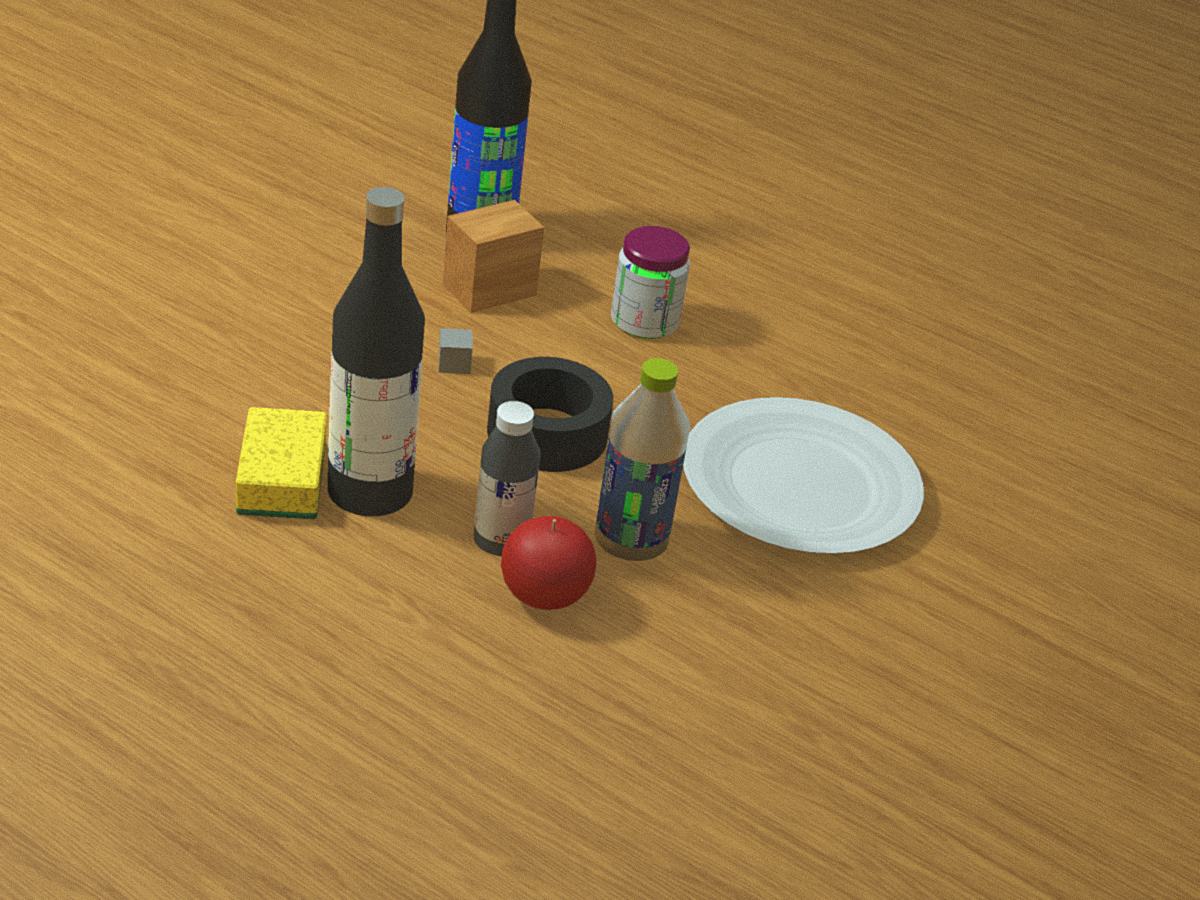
Not the pixel distance, the real one: how far is the sponge located at 281,463 from the bottle located at 506,477? Tell me briefly. ~0.21 metres
Not the pixel distance, the real one: how far is the spot at 677,425 from the spot at 914,479? Tell me briefly. ~0.30 metres
Not the pixel distance, the real one: how far is the spot at 682,162 from the spot at 733,457? Tell me briefly. ~0.56 metres
